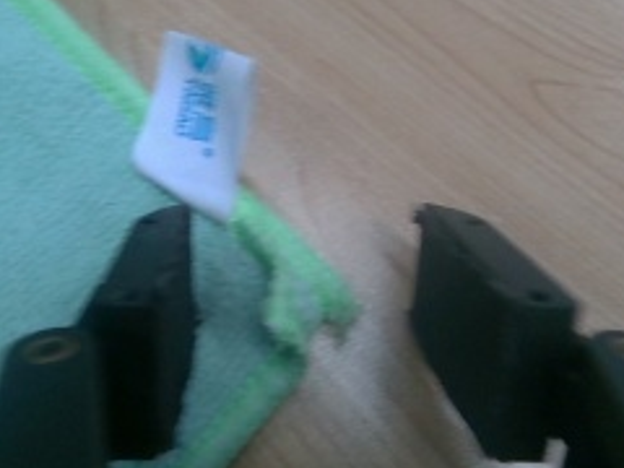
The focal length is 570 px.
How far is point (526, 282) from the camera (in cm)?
7.0
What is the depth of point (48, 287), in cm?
9.0
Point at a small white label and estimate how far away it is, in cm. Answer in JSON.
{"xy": [196, 123], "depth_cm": 9.9}
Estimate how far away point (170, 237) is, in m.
0.080
